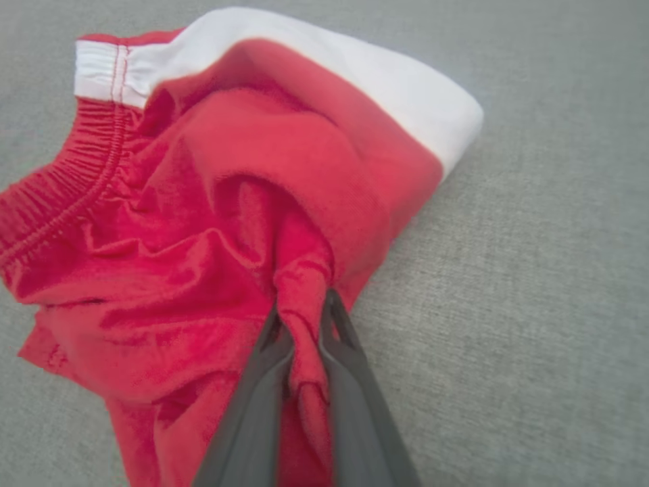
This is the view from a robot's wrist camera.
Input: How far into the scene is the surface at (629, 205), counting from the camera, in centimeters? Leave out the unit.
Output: 12.7
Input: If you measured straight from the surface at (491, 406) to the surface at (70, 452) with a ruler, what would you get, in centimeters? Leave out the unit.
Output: 16.0
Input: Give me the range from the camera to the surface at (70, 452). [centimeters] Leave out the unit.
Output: 12.1
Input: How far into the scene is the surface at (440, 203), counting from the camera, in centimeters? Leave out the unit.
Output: 13.9
